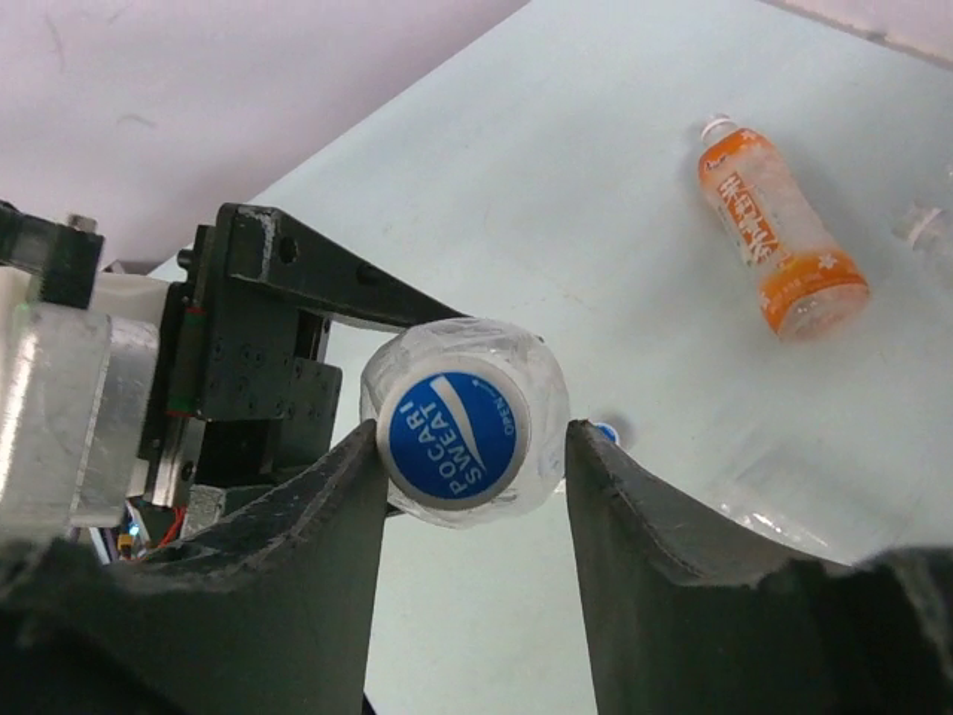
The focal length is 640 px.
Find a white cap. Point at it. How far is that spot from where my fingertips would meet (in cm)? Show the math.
Where the fingertips would meet: at (475, 435), depth ≈ 14.9 cm
White cap: at (453, 423), depth ≈ 11.8 cm
Forward = object depth - fingertip depth = 11.8 - 14.9 = -3.1 cm
Right of the fingertips ≈ -0.4 cm
Down from the fingertips ≈ -0.6 cm
Distance = √(forward² + right² + down²) = √((-3.1)² + (-0.4)² + (-0.6)²) = 3.2 cm
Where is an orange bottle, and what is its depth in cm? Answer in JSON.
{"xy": [813, 286], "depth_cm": 42.4}
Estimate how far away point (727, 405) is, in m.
0.462
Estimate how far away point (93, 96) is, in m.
0.611
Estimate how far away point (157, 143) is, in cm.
67.2
